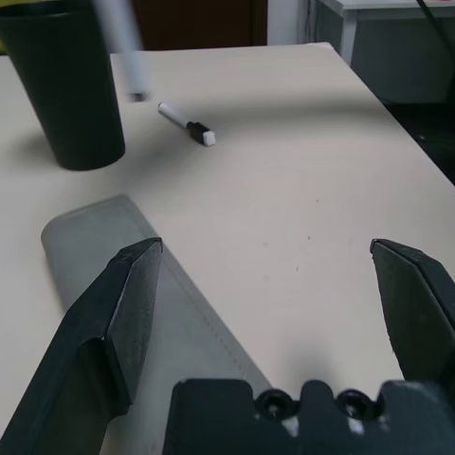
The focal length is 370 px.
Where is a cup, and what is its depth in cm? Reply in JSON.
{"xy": [64, 86], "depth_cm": 26.4}
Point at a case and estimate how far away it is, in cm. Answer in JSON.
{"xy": [98, 246], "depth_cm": 19.8}
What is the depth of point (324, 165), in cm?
30.4
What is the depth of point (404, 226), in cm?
23.9
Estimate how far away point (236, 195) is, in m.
0.275
